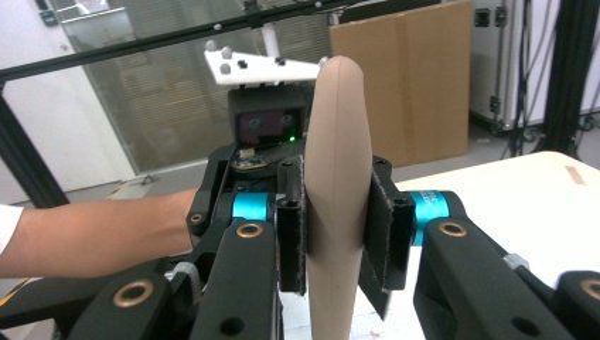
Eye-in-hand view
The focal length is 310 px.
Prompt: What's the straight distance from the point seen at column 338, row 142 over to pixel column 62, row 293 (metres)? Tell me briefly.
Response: Best guess: 0.53 m.

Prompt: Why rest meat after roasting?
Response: Resting helps the meat hold on to more of its juices when it is cut.

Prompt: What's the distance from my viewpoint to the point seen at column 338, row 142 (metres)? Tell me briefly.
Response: It's about 0.08 m away.

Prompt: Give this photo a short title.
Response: Gripper view in a workspace

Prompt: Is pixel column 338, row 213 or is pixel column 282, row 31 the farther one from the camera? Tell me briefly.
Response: The more distant is pixel column 282, row 31.

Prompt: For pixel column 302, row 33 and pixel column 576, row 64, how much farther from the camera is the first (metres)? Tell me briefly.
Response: It's 1.14 m deeper.

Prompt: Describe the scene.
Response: Black mechanical jaws with blue fittings hold something beige and upright in the foreground. Behind them are a black device with a white bracket carrying grey balls, a person's forearm and a pale tabletop. A large cardboard panel or box and a glass partition are in the background.

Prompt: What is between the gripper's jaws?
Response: A long, smooth beige object with a rounded tip is between the black jaws.

